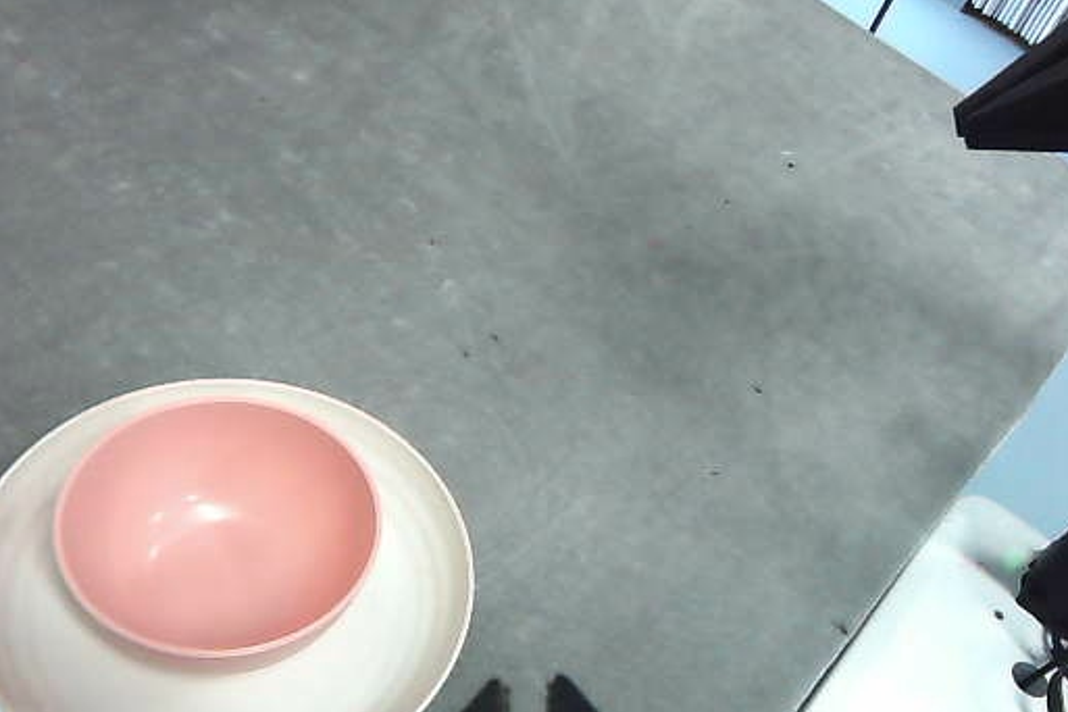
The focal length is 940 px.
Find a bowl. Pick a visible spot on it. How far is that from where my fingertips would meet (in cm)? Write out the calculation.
Where the fingertips would meet: pixel (537, 707), depth ≈ 12.3 cm
Bowl: pixel (219, 519), depth ≈ 41.9 cm
Forward = object depth - fingertip depth = 41.9 - 12.3 = 29.6 cm
Right of the fingertips ≈ -13.8 cm
Down from the fingertips ≈ -1.2 cm
Distance = √(forward² + right² + down²) = √(29.6² + (-13.8)² + (-1.2)²) = 32.7 cm
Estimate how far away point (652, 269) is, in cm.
62.0
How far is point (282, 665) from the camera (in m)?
0.371
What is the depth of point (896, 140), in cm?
80.6
